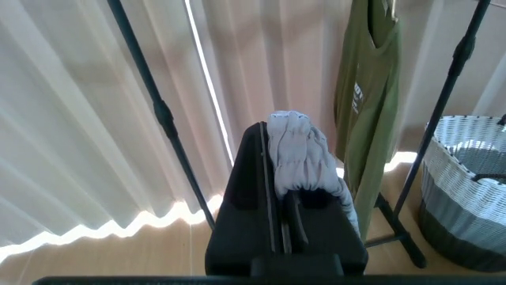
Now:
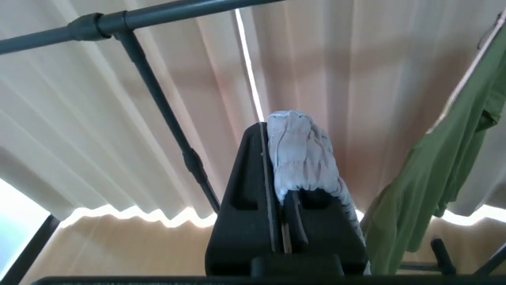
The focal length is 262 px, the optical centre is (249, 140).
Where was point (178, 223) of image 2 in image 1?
[134, 230]
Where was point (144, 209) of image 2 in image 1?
[92, 225]
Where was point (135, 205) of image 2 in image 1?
[80, 223]
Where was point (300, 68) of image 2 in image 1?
[242, 36]
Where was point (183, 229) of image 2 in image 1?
[141, 236]
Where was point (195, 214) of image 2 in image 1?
[153, 215]
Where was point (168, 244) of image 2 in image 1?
[126, 255]
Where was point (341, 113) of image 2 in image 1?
[281, 77]
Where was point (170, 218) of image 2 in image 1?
[125, 227]
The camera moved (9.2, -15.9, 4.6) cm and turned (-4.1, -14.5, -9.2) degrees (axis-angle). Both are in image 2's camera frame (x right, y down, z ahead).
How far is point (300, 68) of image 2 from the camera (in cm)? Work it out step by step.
In image 1: (242, 36)
Lens distortion: small
Corrected for the turn = (242, 36) rotated by (4.1, 14.5, 9.2) degrees = (330, 15)
Disparity in y = 15 - 68 = -53 px
Pixels from centre = 15 - 140 = -125 px
Depth = (focal length · move down - pixels from centre · move ahead) / disparity = (262 · (-15.9) - (-125) · 4.6) / (-53) = (-4165.8 - (-575)) / (-53) = -3590.8 / (-53) = 67.8 cm
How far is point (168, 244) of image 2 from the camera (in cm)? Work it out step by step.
In image 1: (126, 255)
Lens distortion: small
Corrected for the turn = (126, 255) rotated by (4.1, 14.5, 9.2) degrees = (188, 211)
Disparity in y = 211 - 244 = -33 px
Pixels from centre = 211 - 140 = 71 px
Depth = (focal length · move down - pixels from centre · move ahead) / disparity = (262 · (-15.9) - 71 · 4.6) / (-33) = (-4165.8 - 326.6) / (-33) = -4492.4 / (-33) = 136.1 cm
